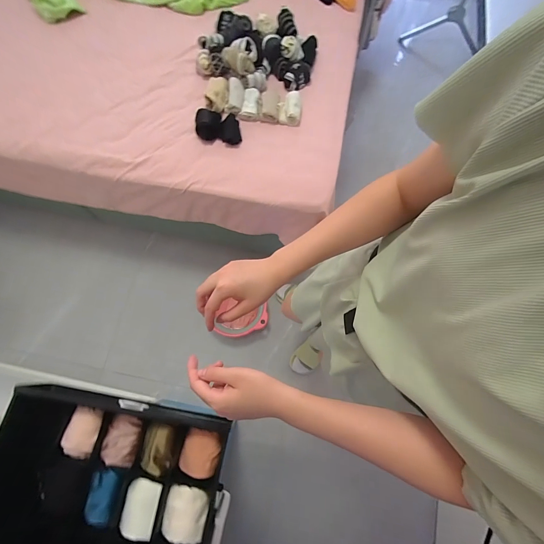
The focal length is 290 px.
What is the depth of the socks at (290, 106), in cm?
93.7
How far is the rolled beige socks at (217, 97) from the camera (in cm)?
93.9
